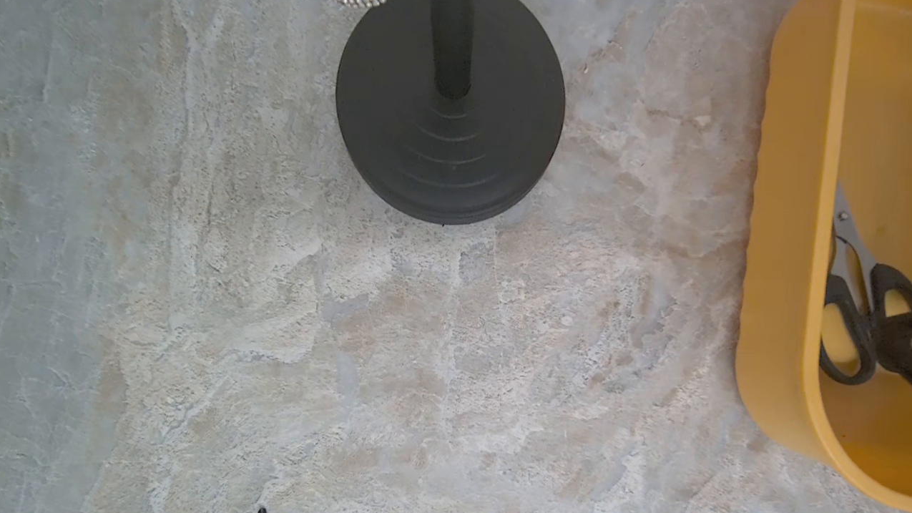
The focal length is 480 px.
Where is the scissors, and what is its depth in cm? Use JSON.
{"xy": [860, 304], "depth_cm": 23.8}
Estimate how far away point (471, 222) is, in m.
0.233
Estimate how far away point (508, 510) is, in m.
0.230
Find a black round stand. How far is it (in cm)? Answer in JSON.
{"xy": [450, 71], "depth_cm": 19.7}
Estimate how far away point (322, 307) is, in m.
0.230
